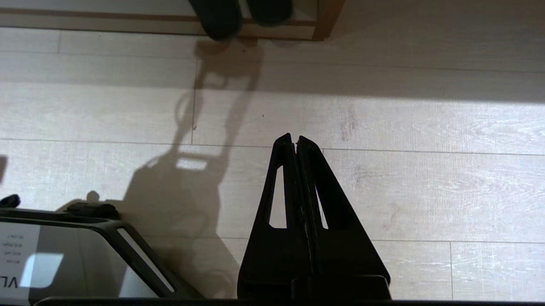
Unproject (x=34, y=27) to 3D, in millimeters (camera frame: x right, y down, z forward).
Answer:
(-531, -277, 604)

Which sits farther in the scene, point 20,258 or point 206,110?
point 206,110

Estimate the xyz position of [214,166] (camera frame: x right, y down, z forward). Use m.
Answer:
(-0.130, 0.030, 0.599)

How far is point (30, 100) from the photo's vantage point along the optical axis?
59.6cm

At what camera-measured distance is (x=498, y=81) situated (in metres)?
0.645

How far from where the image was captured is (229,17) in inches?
21.11

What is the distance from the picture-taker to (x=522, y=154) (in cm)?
63.1

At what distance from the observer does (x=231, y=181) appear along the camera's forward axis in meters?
0.597

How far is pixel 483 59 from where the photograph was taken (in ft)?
2.127

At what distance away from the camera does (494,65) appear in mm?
648

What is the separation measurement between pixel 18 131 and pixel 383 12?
86.6 centimetres

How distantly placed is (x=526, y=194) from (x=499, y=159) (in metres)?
0.099

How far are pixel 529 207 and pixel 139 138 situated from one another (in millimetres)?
894

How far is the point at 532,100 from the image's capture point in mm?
644

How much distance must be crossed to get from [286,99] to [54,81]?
1.693ft

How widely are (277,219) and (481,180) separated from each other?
0.474 meters

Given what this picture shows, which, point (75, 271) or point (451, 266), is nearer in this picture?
point (75, 271)

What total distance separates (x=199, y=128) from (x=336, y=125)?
0.999ft

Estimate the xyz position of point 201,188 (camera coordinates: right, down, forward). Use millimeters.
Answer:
(-157, 77, 592)

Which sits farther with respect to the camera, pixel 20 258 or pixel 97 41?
pixel 97 41

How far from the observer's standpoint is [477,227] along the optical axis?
61.0cm
